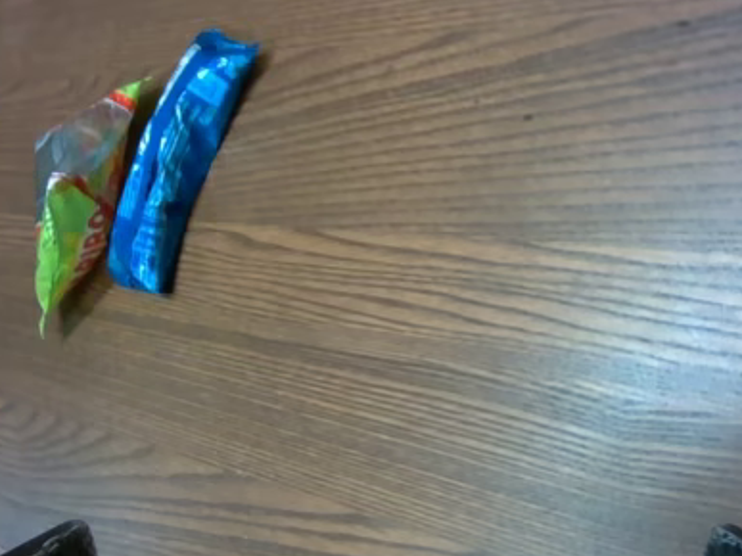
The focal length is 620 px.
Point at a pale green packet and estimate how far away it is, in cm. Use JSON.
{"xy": [79, 148], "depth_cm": 44.6}
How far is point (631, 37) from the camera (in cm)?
31.2
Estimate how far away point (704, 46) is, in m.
0.29
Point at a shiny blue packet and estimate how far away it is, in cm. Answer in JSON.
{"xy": [185, 129], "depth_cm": 41.8}
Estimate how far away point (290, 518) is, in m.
0.38
